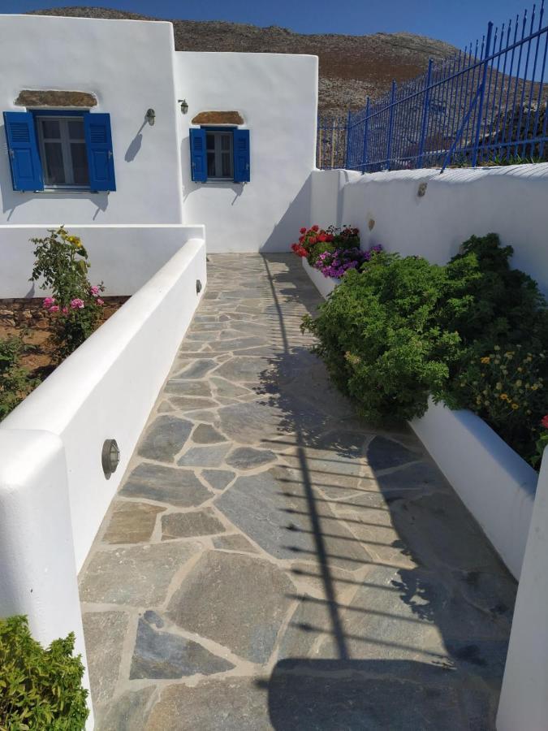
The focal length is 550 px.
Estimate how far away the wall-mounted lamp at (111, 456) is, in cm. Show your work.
Edges: (110, 439), (110, 478)
Physical span ≈ 23.6 cm
Apparent span = 478 - 439 = 39 px
Distance from the camera = focal length · physical span / apparent span = 550 · 23.6 / 39 = 332.8 cm
